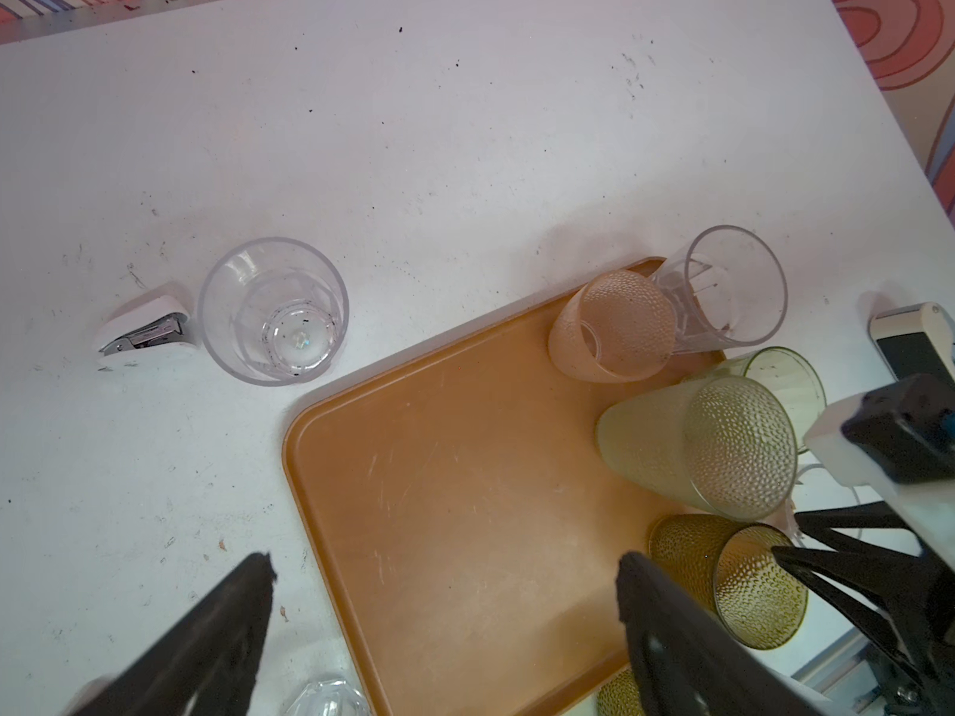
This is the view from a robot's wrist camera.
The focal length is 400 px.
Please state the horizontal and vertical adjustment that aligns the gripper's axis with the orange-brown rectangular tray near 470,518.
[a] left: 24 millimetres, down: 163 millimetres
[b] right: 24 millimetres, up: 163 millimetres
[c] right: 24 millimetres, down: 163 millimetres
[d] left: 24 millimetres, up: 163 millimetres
c
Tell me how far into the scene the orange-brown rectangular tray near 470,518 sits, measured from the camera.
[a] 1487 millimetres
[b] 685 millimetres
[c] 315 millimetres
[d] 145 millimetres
c
